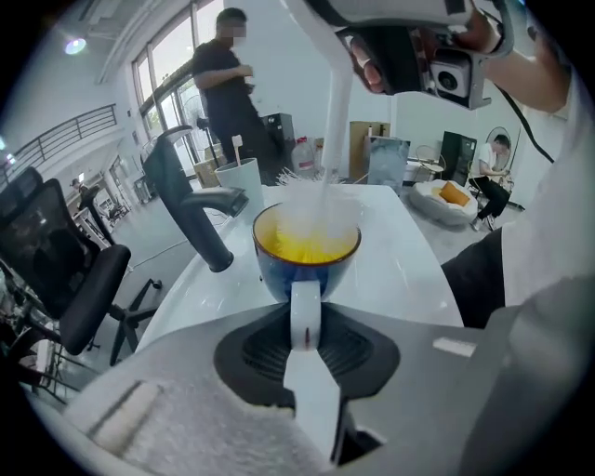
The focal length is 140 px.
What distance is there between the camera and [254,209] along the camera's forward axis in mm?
267

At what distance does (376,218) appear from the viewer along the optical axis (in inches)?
9.99

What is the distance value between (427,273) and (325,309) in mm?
169

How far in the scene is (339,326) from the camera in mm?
71

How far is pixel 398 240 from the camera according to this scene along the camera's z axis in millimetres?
204

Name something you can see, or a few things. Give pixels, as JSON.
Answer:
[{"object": "blue cup", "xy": [307, 243]}]

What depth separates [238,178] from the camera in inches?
8.18

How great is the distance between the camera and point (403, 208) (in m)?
0.261

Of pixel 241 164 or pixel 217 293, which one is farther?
pixel 241 164

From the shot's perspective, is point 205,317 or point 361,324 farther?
point 205,317

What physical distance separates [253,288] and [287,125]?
1.887 metres

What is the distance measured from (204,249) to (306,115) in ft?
7.737

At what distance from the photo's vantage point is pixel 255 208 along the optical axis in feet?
0.876

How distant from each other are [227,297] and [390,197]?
38.7 cm

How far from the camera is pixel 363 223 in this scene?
251 mm

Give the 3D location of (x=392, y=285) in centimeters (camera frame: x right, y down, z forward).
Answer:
(11.8, 6.5, 15.2)

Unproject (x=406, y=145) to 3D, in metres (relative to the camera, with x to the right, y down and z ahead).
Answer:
(1.331, -1.105, 1.315)

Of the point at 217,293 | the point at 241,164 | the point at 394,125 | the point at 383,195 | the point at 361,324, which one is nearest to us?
the point at 361,324
